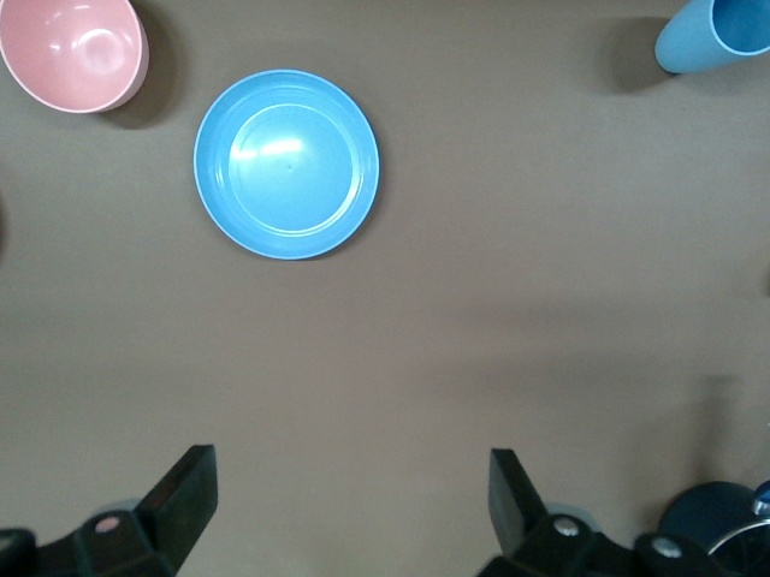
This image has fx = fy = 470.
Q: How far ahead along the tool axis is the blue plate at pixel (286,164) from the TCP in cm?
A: 37.3
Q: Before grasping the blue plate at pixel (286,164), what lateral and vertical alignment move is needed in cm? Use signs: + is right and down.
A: -9.8, -15.8
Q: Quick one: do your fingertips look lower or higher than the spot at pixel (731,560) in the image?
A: higher
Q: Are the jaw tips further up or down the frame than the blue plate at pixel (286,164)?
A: down
